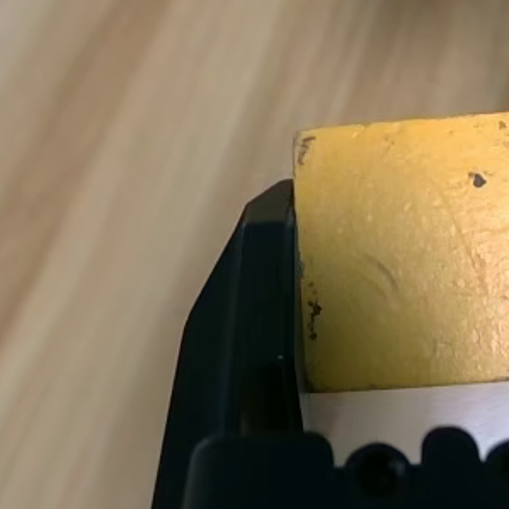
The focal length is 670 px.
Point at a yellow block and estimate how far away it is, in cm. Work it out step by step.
Location: (423, 215)
Edge pixels: (417, 121), (437, 383)
Apparent size = √((437 - 417)² + (383 - 121)²) = 263 px
Physical size ≈ 4.3 cm
Depth = focal length · physical size / apparent size = 670 · 4.3 / 263 = 11.0 cm
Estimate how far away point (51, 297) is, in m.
0.281
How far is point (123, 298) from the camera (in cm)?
27.9
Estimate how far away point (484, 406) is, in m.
0.253
